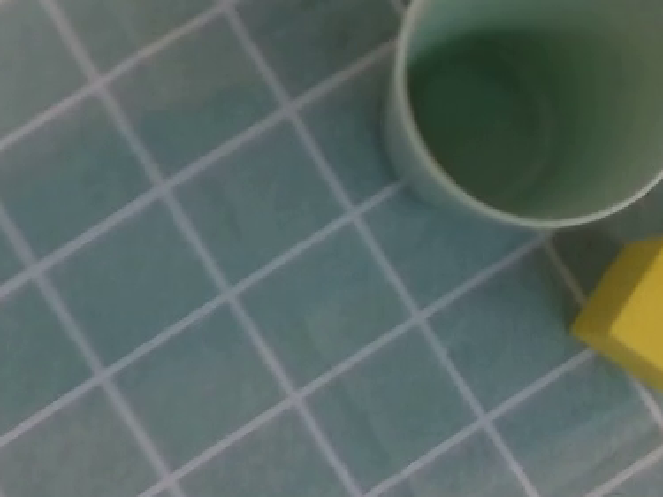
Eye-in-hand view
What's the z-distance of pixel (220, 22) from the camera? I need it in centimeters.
35.3 centimeters
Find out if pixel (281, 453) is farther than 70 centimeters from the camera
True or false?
False
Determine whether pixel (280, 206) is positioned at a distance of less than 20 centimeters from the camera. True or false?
False
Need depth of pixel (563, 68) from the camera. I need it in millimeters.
340 millimeters
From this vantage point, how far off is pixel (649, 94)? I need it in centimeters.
29.8 centimeters
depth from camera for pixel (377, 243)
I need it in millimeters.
351 millimeters
